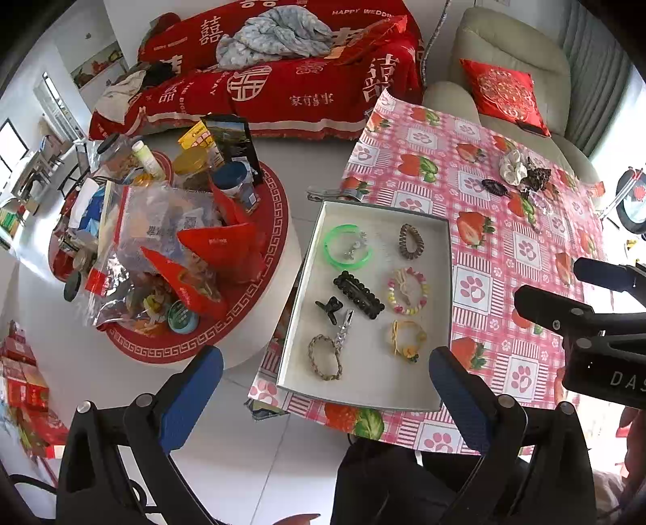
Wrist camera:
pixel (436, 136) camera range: 51.0 cm
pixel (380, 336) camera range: 32.7 cm
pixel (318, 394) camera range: 30.0 cm
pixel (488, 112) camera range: 75.2 cm
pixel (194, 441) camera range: 72.5 cm
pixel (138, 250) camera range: 50.4 cm
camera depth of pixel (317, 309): 34.8 cm
